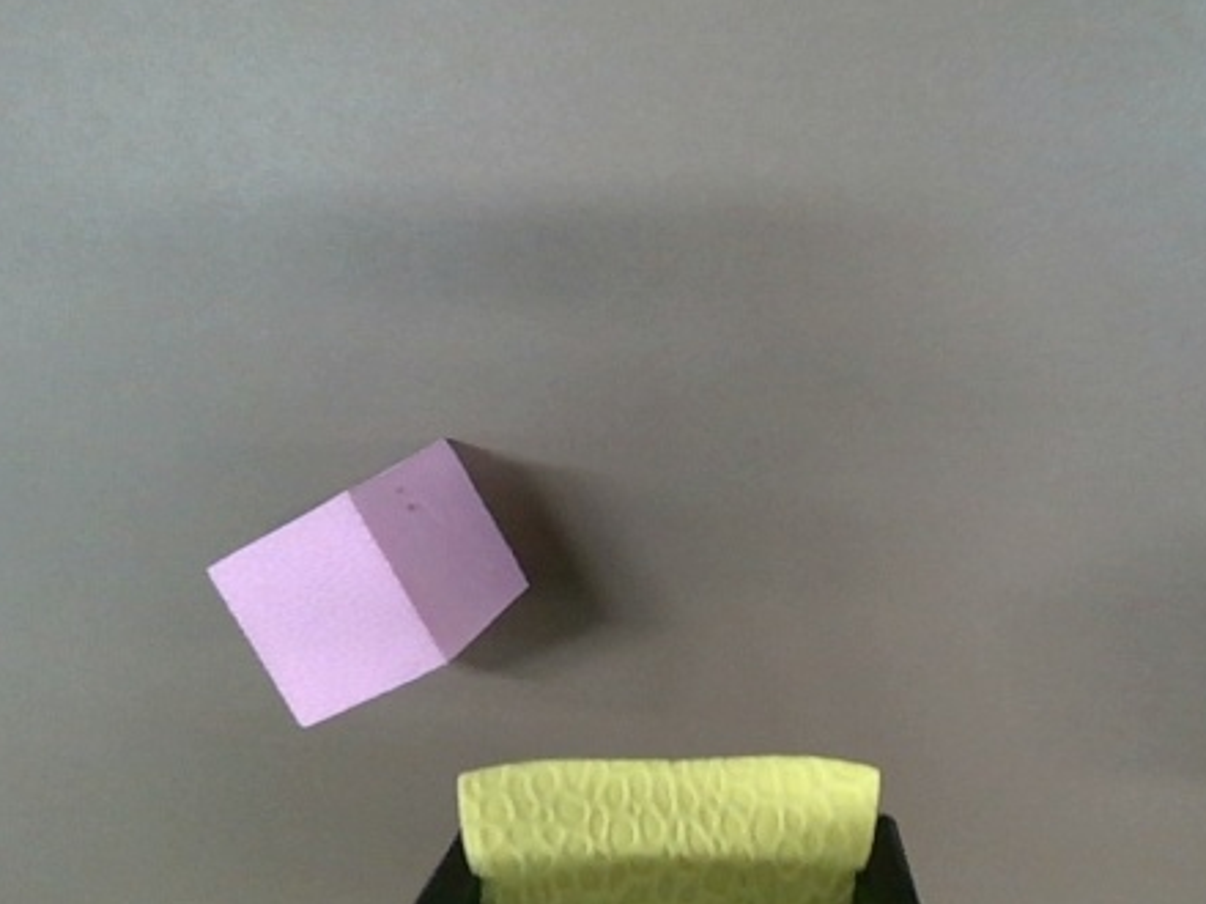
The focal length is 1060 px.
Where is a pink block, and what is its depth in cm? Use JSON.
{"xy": [368, 593], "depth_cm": 31.5}
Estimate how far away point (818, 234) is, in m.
0.32
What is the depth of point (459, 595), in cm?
33.7
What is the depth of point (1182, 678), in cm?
33.6
